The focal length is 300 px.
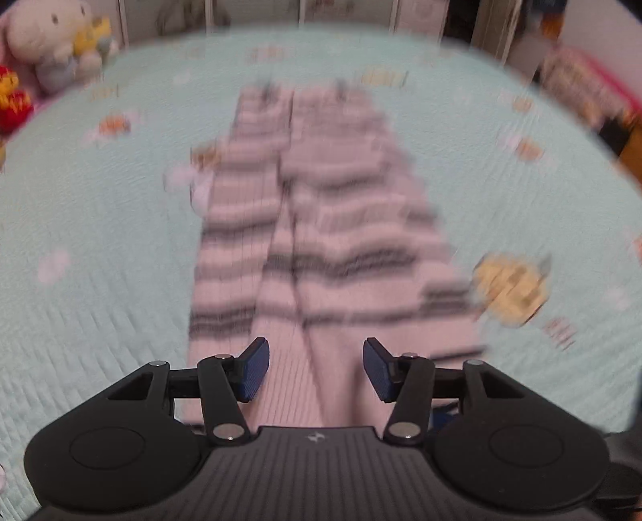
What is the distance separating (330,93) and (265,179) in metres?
0.23

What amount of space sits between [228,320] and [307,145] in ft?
0.64

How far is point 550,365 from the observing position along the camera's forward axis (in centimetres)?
19.8

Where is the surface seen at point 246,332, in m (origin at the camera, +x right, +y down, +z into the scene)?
(-0.047, 0.041, 0.199)

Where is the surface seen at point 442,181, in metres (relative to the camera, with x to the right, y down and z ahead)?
(0.158, -0.113, 0.337)

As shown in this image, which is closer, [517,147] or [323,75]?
[517,147]

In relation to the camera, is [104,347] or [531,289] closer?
[104,347]

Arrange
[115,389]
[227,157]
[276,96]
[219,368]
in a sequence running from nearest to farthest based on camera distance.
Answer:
1. [115,389]
2. [219,368]
3. [227,157]
4. [276,96]

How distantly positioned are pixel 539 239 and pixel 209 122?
1.630 ft

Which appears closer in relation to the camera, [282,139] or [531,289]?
[531,289]

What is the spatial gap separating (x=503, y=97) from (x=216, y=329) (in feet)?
3.09

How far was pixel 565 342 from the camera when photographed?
0.21 m

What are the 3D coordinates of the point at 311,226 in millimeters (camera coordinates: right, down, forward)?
(-3, -36, 233)

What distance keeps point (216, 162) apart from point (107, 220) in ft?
0.50

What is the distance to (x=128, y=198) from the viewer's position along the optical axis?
11.76 inches

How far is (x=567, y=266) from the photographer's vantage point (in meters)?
0.27

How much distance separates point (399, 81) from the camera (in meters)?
0.58

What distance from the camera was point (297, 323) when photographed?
192mm

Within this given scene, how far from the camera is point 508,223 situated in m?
0.30

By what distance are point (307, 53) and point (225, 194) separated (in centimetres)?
68.4

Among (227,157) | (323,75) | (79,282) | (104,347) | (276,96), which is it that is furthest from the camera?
(323,75)

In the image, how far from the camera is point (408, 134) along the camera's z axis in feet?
1.33

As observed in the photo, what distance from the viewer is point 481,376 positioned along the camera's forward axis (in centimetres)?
8.0
